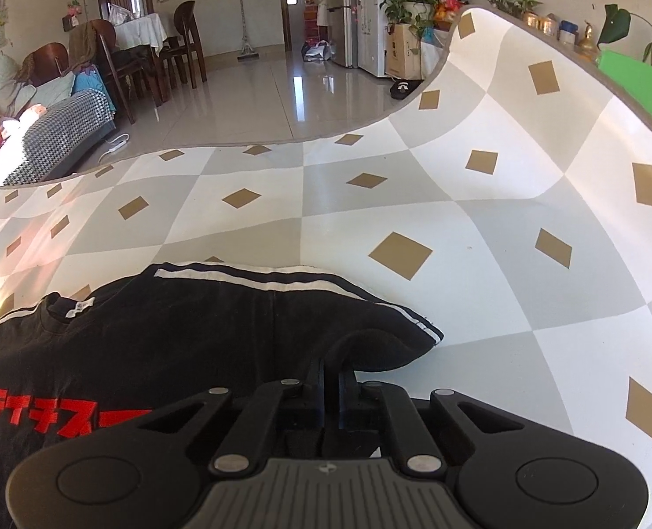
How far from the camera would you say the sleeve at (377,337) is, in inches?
about 7.6 inches
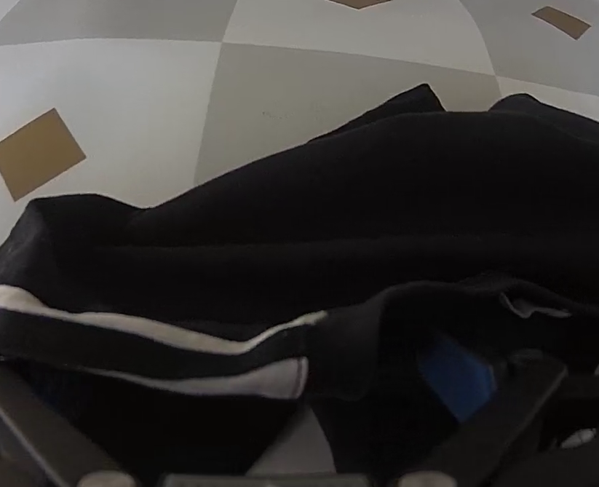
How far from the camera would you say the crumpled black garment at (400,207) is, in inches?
about 6.8 inches
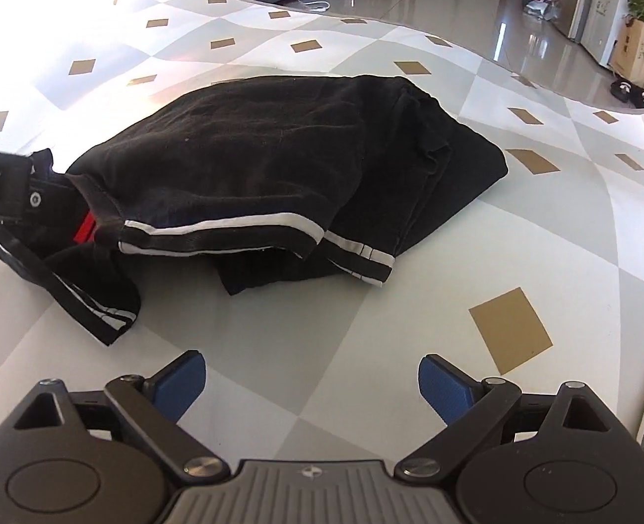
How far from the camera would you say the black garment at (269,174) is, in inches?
about 6.6 inches
